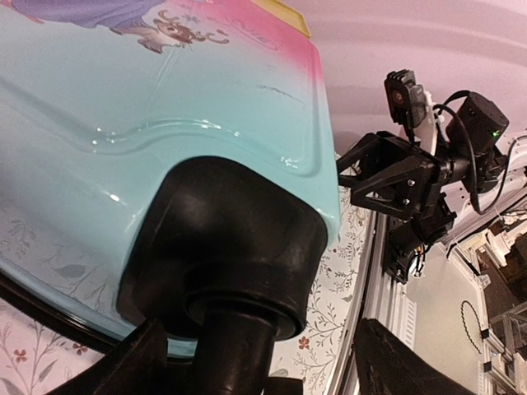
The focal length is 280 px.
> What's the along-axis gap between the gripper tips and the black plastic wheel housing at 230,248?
0.3 inches from the fingertips.
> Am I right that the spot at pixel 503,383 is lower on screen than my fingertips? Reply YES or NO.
YES.
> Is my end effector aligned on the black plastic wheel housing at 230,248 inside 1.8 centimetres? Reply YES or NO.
NO.
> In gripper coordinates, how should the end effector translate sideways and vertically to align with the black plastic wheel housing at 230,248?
Move 0.4 inches to the left and 1.4 inches up.
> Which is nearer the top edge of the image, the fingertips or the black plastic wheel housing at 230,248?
The black plastic wheel housing at 230,248 is closer to the top edge than the fingertips.
